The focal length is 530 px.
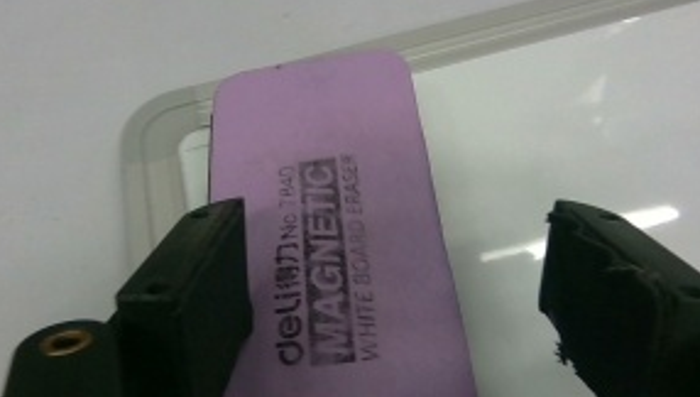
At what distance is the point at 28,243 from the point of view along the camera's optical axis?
0.521 ft

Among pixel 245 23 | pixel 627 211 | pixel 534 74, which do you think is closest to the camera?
pixel 627 211

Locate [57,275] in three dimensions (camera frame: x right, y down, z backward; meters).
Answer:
(-0.085, 0.023, -0.152)

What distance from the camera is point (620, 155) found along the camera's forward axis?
150mm

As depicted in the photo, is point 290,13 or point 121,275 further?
point 290,13

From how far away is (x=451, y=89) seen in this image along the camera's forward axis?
0.17 m

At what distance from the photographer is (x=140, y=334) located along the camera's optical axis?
7.0 cm

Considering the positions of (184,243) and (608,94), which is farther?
(608,94)

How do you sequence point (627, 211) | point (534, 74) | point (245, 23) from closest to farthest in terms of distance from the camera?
point (627, 211) → point (534, 74) → point (245, 23)

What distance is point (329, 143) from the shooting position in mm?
96

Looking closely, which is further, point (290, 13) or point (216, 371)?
point (290, 13)

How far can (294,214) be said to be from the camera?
0.09 metres

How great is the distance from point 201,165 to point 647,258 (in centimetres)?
12.1

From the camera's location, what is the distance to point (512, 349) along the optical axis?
12.4cm

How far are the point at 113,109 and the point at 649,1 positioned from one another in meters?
0.18

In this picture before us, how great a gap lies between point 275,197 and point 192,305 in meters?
0.03

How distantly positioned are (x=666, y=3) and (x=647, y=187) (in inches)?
2.90

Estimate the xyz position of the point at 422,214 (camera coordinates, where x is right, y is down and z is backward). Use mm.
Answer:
(13, 3, -97)

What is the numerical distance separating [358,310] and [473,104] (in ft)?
0.30

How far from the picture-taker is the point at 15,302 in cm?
14.9

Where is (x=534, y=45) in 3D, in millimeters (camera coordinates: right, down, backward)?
(59, -49, -172)

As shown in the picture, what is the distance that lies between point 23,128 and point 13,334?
0.248 ft

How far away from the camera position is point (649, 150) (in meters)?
0.15
